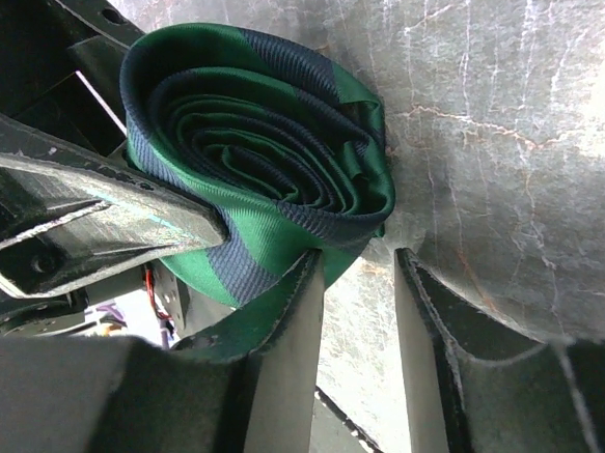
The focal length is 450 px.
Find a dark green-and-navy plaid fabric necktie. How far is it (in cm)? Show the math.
Position in the image: (256, 121)
Opposite edges: (149, 173), (384, 140)
Size in pixels = sqrt((384 - 149)^2 + (173 - 140)^2) = 237 px
True size: about 7.2 cm
Distance from the camera = focal length * true size / size in pixels = 450 * 7.2 / 237 = 13.7 cm
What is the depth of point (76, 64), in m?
0.181
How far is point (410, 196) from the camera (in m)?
0.147
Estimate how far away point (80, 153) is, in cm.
13.1
